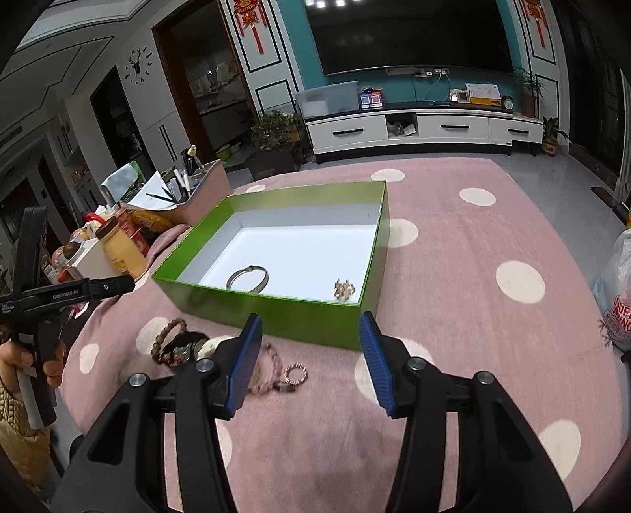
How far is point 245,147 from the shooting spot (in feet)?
11.09

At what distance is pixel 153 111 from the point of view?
2027 millimetres

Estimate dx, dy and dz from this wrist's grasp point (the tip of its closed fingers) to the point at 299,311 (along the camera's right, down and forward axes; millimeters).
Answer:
(-11, 9, 65)

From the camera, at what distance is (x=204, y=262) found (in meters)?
0.36

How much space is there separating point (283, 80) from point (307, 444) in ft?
7.49

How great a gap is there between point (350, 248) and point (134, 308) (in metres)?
0.40

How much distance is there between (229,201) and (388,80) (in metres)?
1.92

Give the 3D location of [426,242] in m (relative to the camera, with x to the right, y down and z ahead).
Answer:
(0.153, -0.018, 0.301)

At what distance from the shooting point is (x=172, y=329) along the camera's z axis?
29.5cm

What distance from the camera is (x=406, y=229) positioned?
1.087ft

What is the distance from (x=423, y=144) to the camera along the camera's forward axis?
1579 millimetres

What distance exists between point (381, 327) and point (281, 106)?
7.170ft

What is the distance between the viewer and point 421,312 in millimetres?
227

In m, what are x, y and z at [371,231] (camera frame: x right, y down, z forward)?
(0.086, -0.035, 0.344)

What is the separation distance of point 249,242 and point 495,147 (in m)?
2.04

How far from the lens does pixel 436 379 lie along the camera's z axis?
0.215 feet

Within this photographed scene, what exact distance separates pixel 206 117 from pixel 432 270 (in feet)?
10.92

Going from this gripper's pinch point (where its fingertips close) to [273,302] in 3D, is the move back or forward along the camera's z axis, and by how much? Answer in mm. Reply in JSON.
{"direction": "forward", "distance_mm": 68}

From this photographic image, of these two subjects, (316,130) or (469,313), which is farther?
(316,130)

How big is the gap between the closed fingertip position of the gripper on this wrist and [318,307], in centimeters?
5.1

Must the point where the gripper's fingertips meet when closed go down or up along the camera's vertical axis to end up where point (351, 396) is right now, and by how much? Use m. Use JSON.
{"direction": "down", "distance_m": 0.084}

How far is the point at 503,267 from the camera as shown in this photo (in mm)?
230

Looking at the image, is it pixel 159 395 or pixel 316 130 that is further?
pixel 316 130

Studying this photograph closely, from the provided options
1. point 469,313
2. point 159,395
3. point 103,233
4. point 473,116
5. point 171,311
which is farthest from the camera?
point 473,116

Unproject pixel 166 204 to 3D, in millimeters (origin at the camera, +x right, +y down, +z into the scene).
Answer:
(-345, -123, 493)

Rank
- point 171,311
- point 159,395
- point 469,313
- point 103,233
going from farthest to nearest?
point 103,233, point 171,311, point 469,313, point 159,395

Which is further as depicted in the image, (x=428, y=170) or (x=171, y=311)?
(x=428, y=170)
